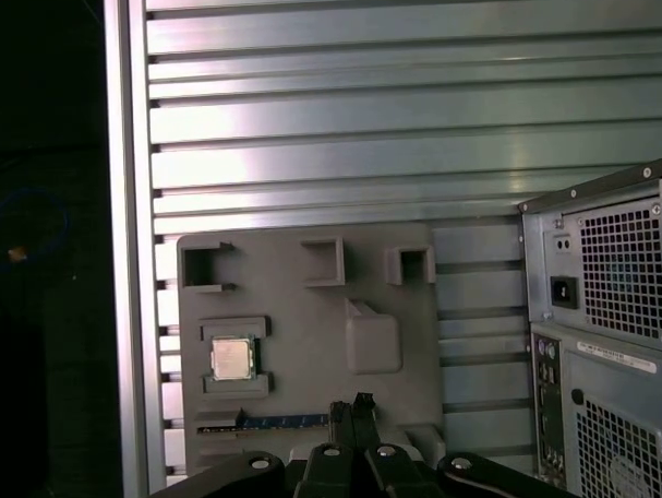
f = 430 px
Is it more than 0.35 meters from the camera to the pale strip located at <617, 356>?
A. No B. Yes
A
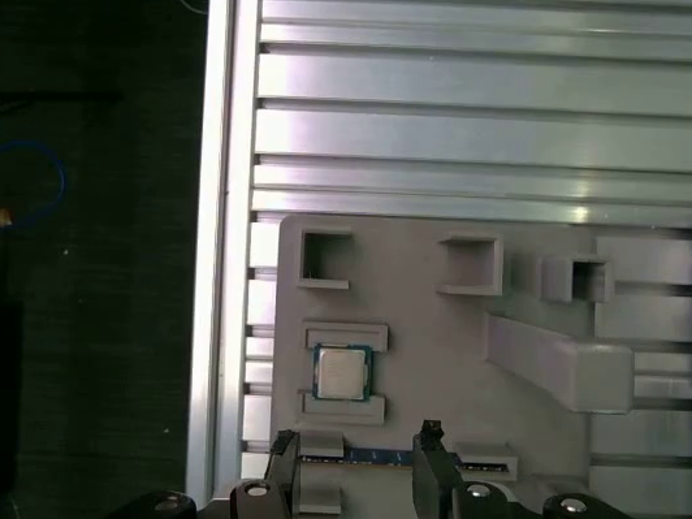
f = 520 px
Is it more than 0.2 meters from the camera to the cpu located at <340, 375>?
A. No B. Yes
B
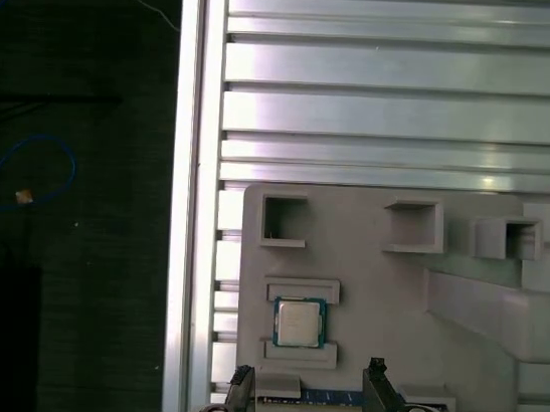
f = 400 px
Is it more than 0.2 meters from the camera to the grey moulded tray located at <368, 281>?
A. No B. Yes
B
